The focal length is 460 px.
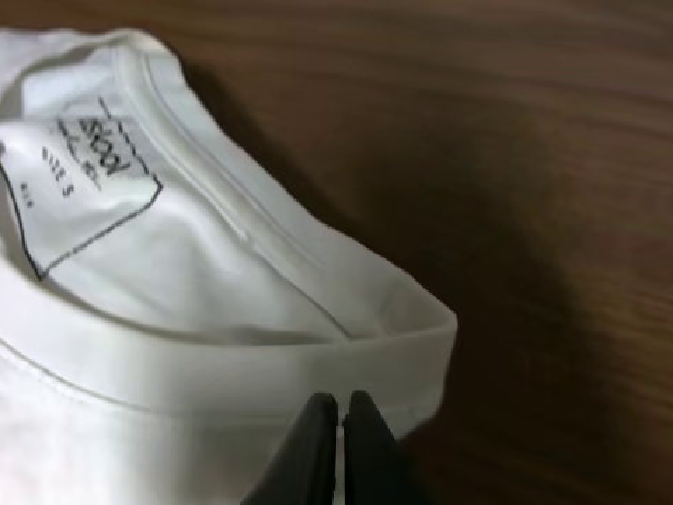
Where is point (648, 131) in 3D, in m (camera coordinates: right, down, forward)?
(0.113, -0.044, 0.164)

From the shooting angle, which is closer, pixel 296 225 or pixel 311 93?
pixel 296 225

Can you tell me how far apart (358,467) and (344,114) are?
14.6cm

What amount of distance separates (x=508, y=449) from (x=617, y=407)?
3.4 cm

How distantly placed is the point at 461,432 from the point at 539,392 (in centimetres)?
2.6

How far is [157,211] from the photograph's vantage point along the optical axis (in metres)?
0.154

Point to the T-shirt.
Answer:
(163, 300)

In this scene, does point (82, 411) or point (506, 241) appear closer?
point (82, 411)

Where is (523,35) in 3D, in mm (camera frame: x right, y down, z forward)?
(77, -90, 188)

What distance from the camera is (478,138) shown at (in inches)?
6.72

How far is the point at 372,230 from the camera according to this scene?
160mm

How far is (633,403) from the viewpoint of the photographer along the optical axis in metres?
0.130

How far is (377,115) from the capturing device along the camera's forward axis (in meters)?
0.180

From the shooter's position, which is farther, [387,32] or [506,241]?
[387,32]

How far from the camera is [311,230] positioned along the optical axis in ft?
0.499

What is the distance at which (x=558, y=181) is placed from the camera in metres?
0.160

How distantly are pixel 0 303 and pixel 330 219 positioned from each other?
0.112m

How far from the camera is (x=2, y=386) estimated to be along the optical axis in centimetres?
13.9
